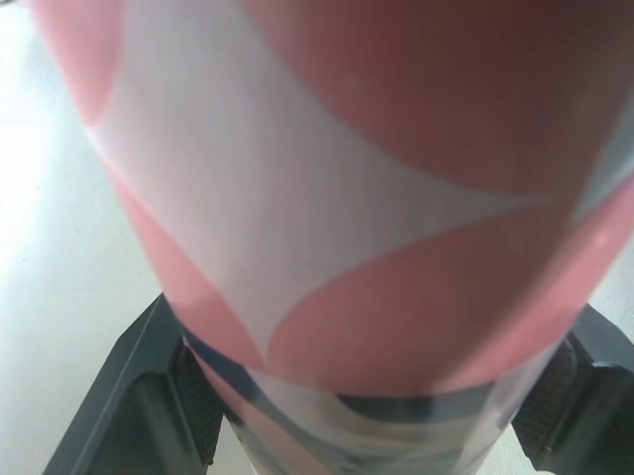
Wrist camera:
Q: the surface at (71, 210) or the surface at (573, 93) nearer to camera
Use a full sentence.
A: Looking at the surface at (71, 210) and the surface at (573, 93), what sits nearer the lens is the surface at (573, 93).
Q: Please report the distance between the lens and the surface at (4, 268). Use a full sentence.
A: The camera's distance to the surface at (4, 268) comes out to 5.2 in.
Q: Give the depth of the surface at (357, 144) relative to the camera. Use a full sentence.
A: The surface at (357, 144) appears at a camera distance of 1.7 in.
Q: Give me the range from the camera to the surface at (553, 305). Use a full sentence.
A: The distance from the camera to the surface at (553, 305) is 2.4 in.
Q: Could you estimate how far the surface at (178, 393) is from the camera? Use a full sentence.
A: The estimated depth of the surface at (178, 393) from the camera is 2.4 in.
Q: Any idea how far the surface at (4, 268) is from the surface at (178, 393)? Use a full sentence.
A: Between the surface at (4, 268) and the surface at (178, 393), the distance is 4.4 in.
